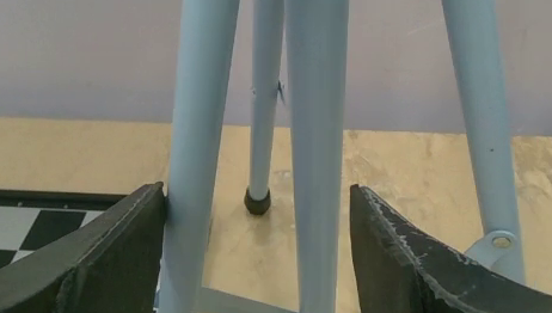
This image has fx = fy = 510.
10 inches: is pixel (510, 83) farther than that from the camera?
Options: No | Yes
Yes
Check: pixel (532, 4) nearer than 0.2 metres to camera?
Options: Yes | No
No
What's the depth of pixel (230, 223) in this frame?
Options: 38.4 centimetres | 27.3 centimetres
38.4 centimetres
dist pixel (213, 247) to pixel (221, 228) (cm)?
1.6 centimetres
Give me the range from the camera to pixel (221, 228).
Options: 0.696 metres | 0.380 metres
0.380 metres
